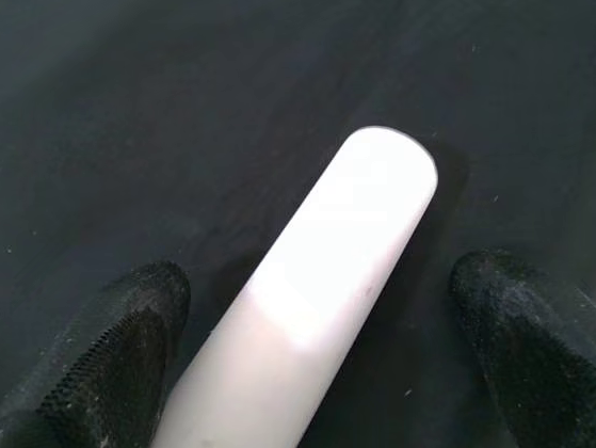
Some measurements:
Q1. Tell me if the point at (61,178) is nearer to the camera than 80 mm.
A) Yes
B) No
A1. B

Q2. Compared with the point at (546,57), is the white table leg at (316,323) farther from the camera?
A) No
B) Yes
A2. A

Q3. Order the point at (22,111) and the point at (594,177) by distance to the camera: which is closest?
A) the point at (594,177)
B) the point at (22,111)
A3. A

Q4. how far away is the point at (240,229) from the camera in this shot
A) 279 mm
B) 59 mm
C) 27 mm
D) 128 mm
A4. D

Q5. depth of the point at (170,353)
A) 339 mm
B) 177 mm
C) 92 mm
A5. C

Q6. Camera-to-point at (562,412) range?
A) 186 mm
B) 311 mm
C) 66 mm
D) 111 mm
A6. C

